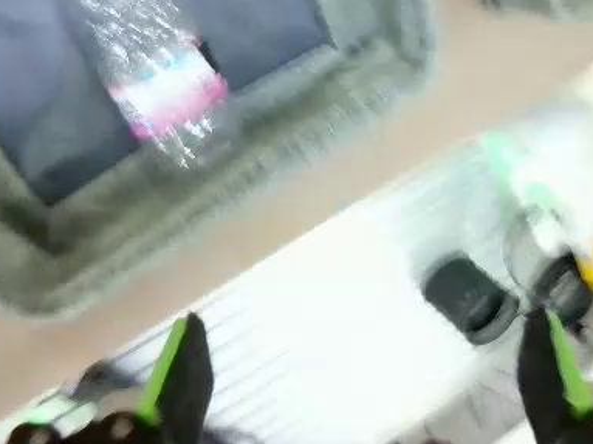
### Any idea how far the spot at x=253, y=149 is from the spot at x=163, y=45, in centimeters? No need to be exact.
roughly 8cm

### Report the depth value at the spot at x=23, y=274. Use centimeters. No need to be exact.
Roughly 29cm from the viewpoint.

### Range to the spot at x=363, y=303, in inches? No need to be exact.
I'd say 26in.

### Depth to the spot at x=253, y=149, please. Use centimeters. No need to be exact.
That's 32cm.

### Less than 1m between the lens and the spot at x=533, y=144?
yes

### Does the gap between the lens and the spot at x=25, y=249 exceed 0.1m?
yes

